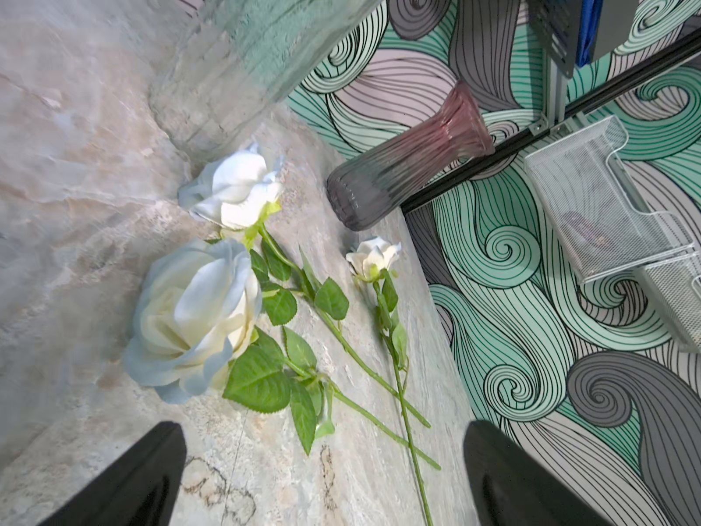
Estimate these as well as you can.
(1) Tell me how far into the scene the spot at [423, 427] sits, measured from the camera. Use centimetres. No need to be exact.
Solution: 43 cm
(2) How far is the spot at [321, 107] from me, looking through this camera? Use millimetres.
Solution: 530 mm
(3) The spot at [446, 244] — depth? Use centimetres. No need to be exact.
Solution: 82 cm
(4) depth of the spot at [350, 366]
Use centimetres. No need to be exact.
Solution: 33 cm
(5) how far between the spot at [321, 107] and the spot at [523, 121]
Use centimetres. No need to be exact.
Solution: 49 cm
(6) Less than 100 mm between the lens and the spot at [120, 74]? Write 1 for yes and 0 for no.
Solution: 0
